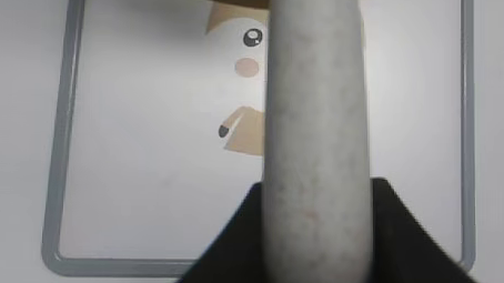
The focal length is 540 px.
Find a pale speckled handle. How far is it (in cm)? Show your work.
Pixel: (315, 125)
Endpoints: (265, 118), (366, 115)
Size in the image = √((366 - 265)² + (118 - 115)²) = 101 px
Real size ≈ 1.7 cm
Depth = focal length × real size / size in the image = 540 × 1.7 / 101 = 9.1 cm
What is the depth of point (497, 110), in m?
0.320
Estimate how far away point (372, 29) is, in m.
0.311
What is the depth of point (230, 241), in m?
0.092
